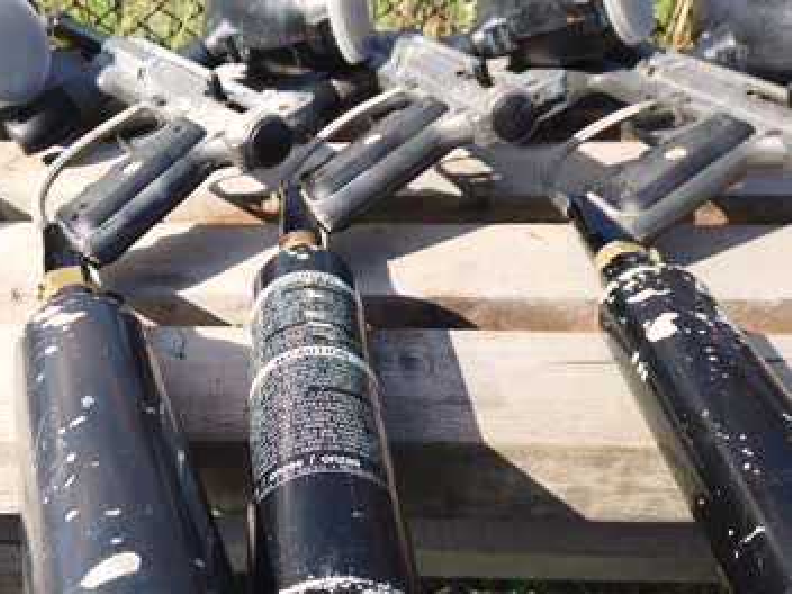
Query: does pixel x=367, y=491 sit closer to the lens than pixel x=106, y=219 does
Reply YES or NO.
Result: YES
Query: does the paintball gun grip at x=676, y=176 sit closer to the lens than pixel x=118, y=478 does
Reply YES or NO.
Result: NO
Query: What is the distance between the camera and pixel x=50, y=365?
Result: Roughly 853 mm
